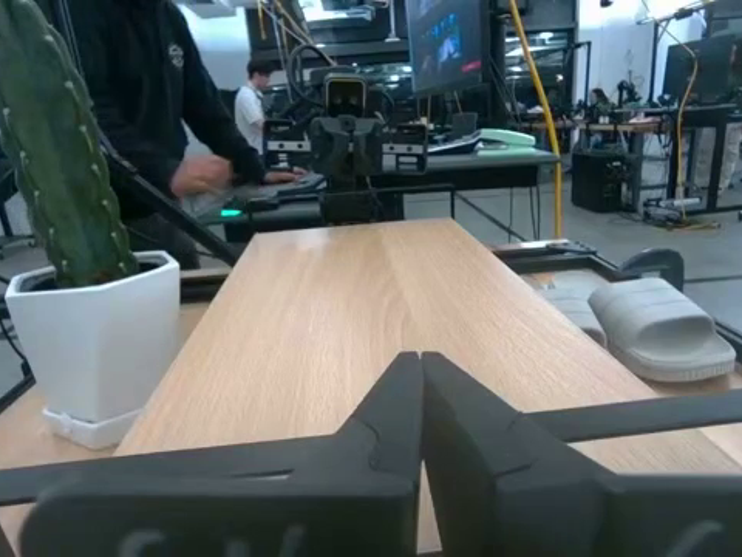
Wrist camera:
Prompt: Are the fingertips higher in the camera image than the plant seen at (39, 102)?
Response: no

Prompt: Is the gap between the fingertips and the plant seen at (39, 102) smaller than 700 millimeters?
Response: yes

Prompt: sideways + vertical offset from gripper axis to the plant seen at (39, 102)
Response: 266 millimeters to the left / 49 millimeters up

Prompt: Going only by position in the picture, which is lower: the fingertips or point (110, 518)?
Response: point (110, 518)

